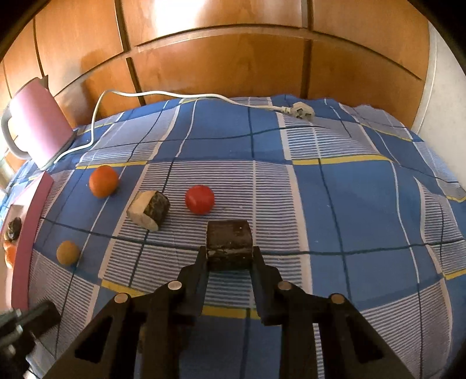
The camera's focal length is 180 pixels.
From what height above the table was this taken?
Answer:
12.7 centimeters
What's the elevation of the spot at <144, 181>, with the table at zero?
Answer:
0.0 centimeters
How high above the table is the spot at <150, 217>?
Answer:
2.2 centimeters
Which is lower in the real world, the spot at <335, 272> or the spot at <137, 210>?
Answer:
The spot at <335, 272>
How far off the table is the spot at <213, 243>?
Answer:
2.8 centimeters
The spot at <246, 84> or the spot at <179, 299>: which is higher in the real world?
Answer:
The spot at <179, 299>
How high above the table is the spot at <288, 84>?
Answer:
2.5 centimeters
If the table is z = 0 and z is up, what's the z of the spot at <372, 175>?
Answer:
1.5 centimeters
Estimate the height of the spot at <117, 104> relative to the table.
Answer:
2.4 centimeters
